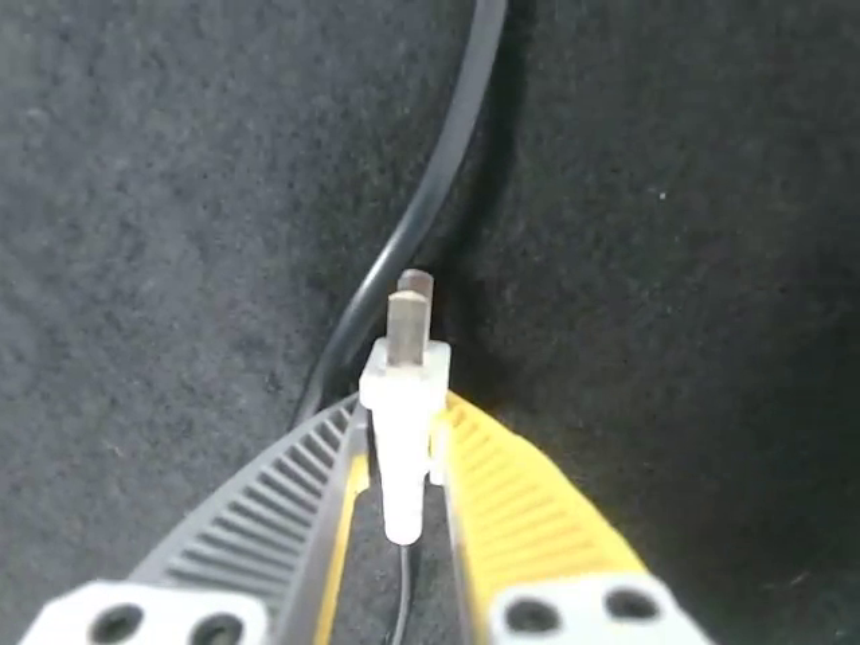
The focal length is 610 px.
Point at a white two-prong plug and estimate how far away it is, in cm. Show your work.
Position in the image: (406, 370)
Opposite edges: (360, 399), (437, 412)
Span in pixels = √((437 - 360)² + (412 - 399)²) = 78 px
Real span ≈ 1.4 cm
Depth = focal length · real span / span in pixels = 610 · 1.4 / 78 = 10.9 cm
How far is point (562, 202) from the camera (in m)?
0.12
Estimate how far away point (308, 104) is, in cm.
11.1
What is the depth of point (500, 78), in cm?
10.8
